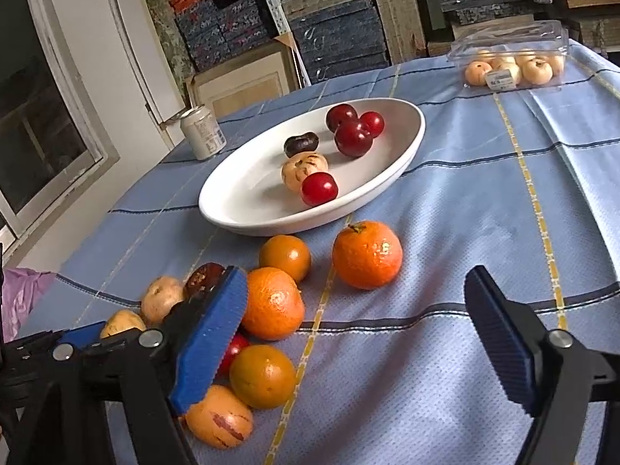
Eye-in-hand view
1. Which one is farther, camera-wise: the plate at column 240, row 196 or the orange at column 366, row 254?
plate
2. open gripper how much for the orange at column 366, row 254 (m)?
0.045
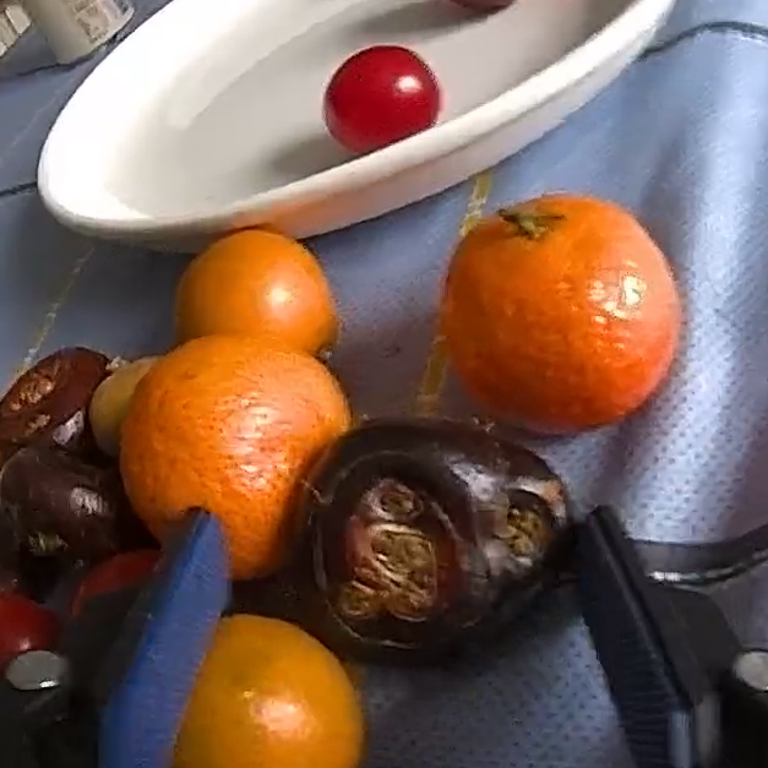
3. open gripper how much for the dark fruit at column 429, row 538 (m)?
0.042
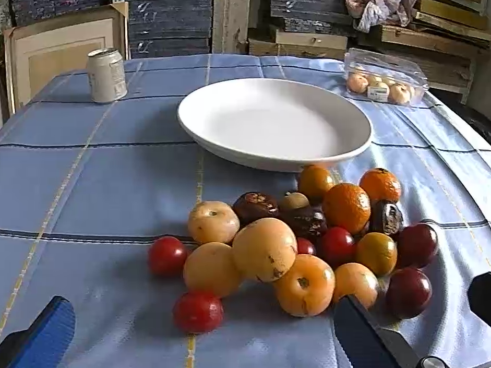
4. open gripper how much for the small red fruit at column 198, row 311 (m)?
0.033
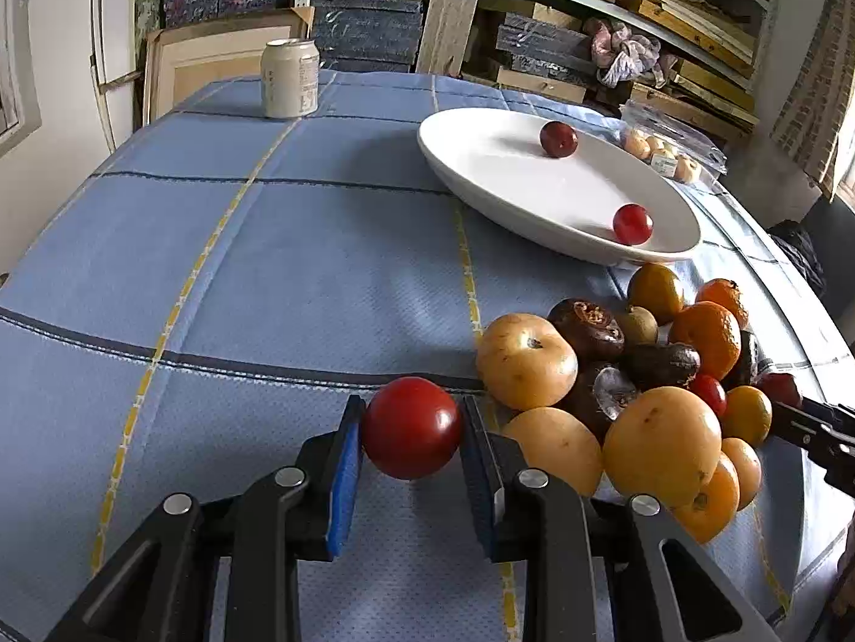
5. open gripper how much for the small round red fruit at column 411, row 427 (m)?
0.030
